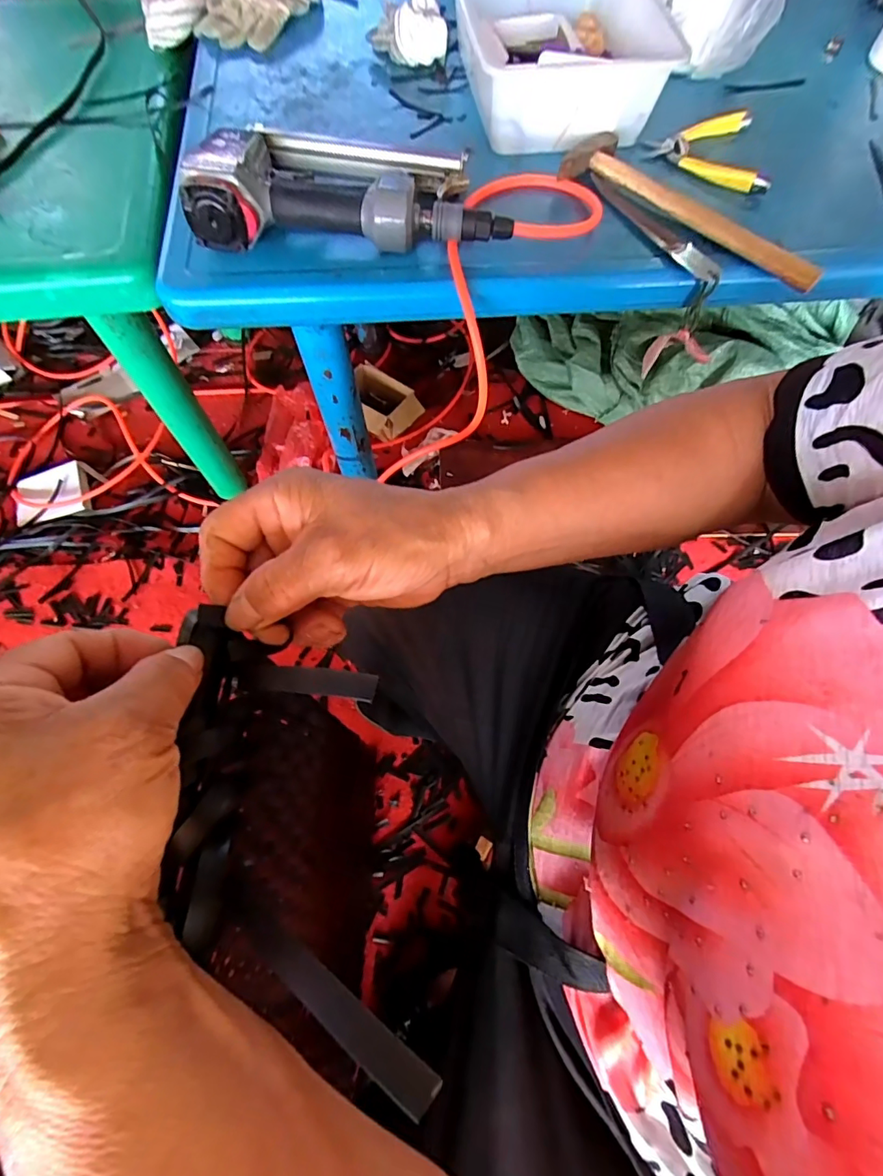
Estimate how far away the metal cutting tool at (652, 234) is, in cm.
48.4
